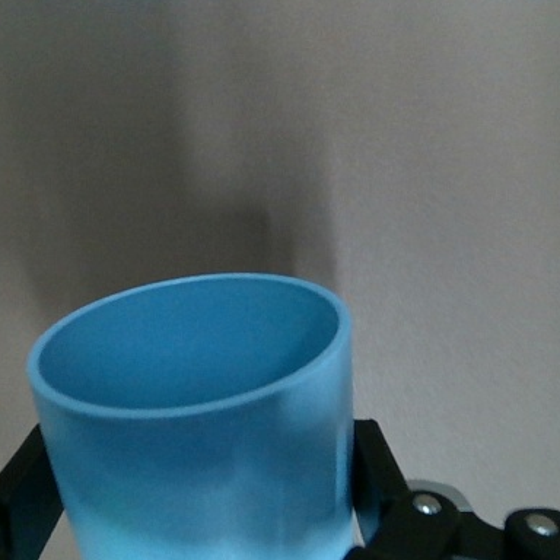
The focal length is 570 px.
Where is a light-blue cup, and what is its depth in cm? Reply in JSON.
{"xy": [206, 463], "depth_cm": 10.6}
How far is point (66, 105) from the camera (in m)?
0.193
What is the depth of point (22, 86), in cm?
19.2
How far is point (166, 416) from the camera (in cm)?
10.3
